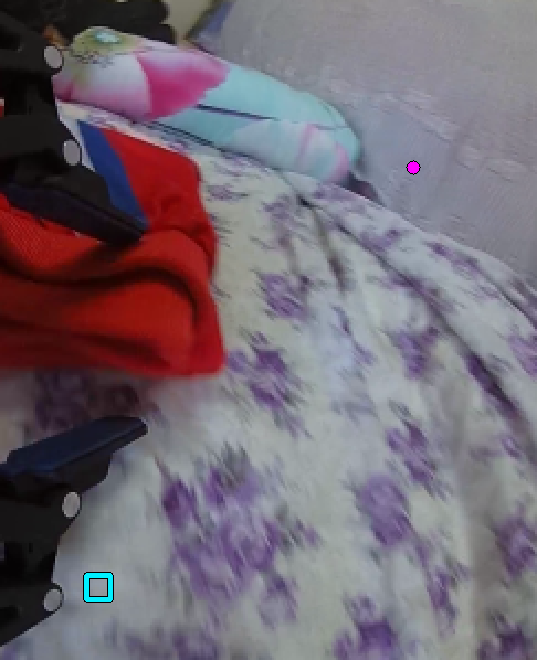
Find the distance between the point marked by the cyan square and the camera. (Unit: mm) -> 74 mm
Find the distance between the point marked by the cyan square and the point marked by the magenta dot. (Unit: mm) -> 489 mm
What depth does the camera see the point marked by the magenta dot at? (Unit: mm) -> 391 mm
